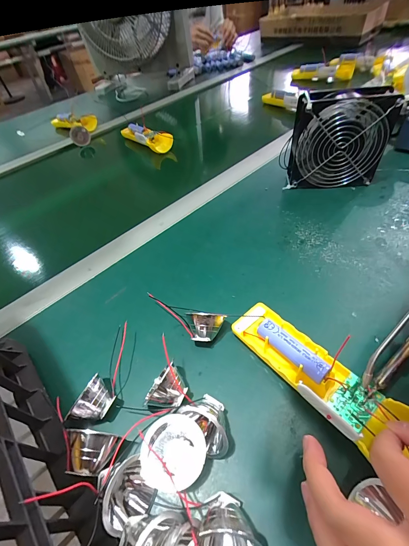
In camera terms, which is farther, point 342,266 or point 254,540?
point 342,266

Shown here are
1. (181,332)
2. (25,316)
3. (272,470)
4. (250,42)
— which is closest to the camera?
(272,470)

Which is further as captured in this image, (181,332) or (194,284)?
(194,284)

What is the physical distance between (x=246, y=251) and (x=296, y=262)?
0.06m

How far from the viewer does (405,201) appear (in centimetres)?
36.9

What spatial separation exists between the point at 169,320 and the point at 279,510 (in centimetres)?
17.6

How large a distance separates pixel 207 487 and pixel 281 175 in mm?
414

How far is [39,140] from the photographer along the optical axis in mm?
763

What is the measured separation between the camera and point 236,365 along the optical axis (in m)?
0.25

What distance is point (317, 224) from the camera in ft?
1.19

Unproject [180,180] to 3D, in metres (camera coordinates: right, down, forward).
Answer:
(-0.101, -0.390, 1.123)

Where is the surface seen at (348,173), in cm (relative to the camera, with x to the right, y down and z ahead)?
(21.3, -14.6, 39.1)

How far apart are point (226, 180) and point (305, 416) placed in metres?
0.37

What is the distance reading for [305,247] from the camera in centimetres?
33.8

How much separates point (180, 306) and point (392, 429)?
20.4 centimetres

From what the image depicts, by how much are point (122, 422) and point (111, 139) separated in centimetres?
96.8

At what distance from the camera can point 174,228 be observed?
0.38m

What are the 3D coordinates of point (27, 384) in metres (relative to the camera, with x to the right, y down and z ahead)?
(-0.165, 0.104, 0.247)

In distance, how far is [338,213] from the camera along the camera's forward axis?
37.2 centimetres

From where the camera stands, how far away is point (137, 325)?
28.6 cm

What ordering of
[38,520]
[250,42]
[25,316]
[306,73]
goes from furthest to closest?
[250,42] > [306,73] > [25,316] > [38,520]

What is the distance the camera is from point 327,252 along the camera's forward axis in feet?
1.08
